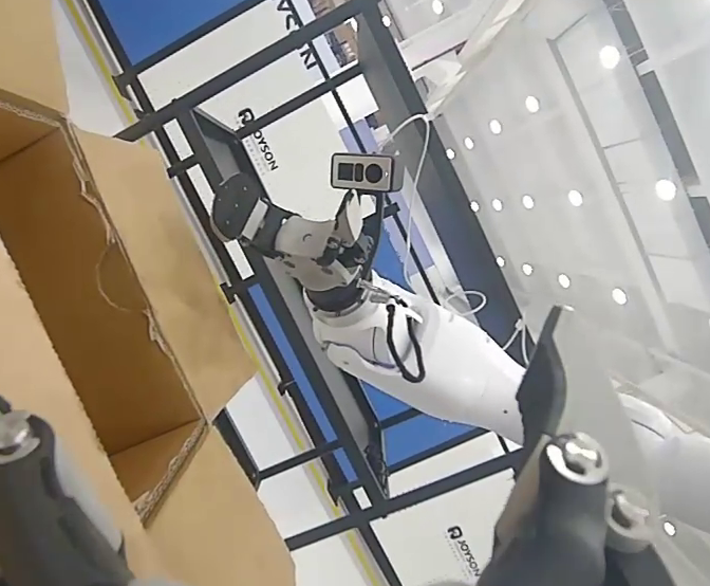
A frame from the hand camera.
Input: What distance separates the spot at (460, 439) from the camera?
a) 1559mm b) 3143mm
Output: b)
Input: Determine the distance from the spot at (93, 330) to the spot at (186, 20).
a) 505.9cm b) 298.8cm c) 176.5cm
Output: b)
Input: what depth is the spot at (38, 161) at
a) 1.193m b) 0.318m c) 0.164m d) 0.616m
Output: b)
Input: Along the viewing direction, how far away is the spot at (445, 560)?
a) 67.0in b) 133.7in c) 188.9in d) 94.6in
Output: b)
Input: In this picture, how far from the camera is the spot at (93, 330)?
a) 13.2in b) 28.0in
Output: a)
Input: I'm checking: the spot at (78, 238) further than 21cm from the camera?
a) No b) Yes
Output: b)
